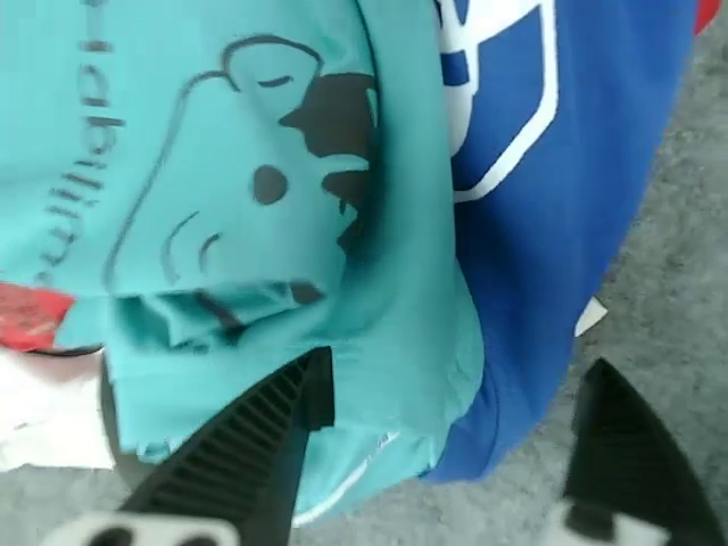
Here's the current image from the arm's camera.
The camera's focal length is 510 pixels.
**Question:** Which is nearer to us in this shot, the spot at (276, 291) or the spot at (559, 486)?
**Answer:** the spot at (276, 291)

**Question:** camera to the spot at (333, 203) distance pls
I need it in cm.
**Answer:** roughly 13.5 centimeters

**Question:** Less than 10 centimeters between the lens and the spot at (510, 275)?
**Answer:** nope

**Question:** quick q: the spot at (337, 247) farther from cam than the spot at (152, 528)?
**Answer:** yep

